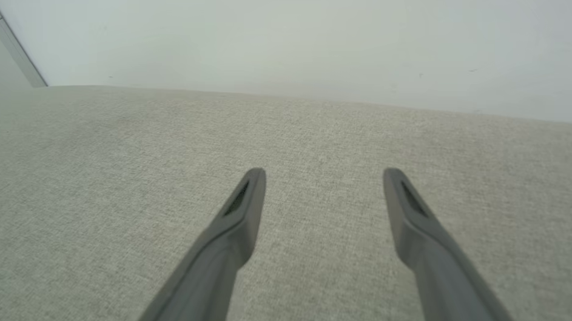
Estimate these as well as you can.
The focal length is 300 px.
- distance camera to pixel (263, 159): 234 millimetres
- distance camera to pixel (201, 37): 544 millimetres
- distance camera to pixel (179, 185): 221 millimetres
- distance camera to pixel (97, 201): 220 millimetres
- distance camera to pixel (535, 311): 114 millimetres
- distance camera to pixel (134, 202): 213 millimetres
